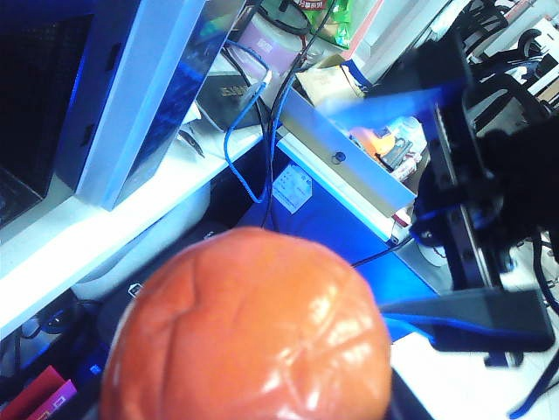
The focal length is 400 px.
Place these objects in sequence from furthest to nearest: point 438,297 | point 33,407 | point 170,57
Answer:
point 33,407 > point 170,57 > point 438,297

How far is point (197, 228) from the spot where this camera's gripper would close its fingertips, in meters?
0.74

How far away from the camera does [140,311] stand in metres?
0.09

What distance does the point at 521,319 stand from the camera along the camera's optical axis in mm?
171

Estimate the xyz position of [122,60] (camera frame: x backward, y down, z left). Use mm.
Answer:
(-286, -108, 118)

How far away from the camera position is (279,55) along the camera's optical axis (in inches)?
30.06

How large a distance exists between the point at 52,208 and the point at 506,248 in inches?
14.57

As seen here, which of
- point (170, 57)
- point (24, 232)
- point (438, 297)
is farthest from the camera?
point (24, 232)

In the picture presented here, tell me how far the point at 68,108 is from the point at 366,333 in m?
0.28

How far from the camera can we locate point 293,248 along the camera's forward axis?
9.7 cm

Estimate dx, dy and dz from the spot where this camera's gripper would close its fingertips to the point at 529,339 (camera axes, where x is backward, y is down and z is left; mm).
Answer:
(-78, 17, -114)

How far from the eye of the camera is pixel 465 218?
0.20 m

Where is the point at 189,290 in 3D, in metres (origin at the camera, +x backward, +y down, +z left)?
(-0.087, 0.017, 0.021)

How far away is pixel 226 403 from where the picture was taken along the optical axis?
2.83 inches

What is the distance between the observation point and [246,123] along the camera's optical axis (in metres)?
0.63

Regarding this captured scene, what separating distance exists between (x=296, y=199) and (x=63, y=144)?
0.48 meters

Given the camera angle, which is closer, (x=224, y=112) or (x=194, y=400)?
(x=194, y=400)

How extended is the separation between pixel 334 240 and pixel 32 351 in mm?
571

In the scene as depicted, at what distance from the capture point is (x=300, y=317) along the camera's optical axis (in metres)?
0.08

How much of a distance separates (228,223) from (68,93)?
60.8 cm

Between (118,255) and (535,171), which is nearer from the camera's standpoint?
(535,171)

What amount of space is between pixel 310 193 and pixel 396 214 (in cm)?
16.4

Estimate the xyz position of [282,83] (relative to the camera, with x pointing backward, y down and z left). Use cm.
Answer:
(-69.0, -22.1, 0.8)

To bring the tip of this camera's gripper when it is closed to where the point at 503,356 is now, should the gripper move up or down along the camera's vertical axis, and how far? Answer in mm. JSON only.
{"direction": "down", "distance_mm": 32}

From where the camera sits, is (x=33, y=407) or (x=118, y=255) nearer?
(x=33, y=407)

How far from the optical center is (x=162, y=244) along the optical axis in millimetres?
738

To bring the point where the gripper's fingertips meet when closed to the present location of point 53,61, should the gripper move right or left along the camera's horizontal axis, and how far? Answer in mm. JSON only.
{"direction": "left", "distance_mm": 140}
